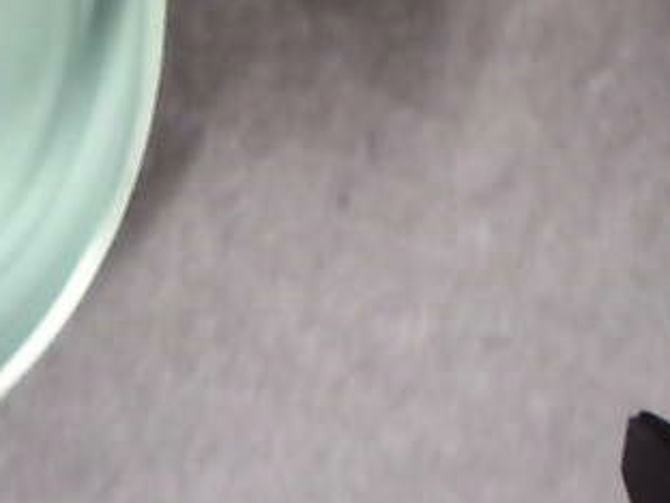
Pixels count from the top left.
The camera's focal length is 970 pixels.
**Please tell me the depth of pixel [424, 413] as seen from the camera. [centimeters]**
18.9 centimeters

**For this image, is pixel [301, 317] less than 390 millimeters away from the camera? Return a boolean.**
true

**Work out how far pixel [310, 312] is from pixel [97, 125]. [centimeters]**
5.4 centimeters

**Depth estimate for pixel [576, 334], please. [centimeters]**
18.2 centimeters

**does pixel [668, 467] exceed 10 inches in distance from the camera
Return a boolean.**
false

